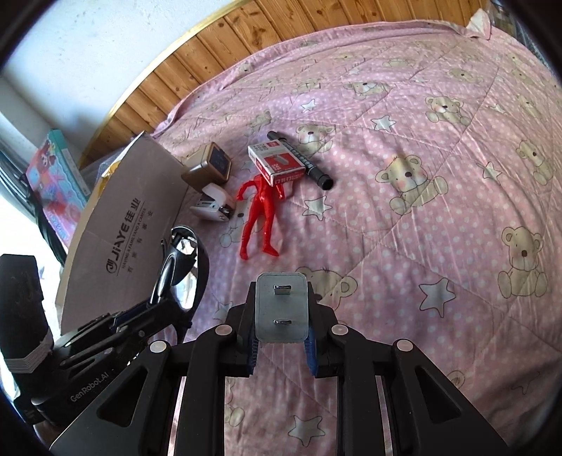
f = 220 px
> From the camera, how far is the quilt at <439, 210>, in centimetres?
Depth: 13.7 cm.
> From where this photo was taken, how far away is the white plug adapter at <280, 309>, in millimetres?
Approximately 88 mm.
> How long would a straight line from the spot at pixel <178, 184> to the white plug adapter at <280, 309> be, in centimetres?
It comes to 30.6 cm.
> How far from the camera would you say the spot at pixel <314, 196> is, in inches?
8.0 in.
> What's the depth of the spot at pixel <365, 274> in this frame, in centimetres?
Roughly 14.9 cm from the viewpoint.
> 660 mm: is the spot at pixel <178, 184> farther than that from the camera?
no
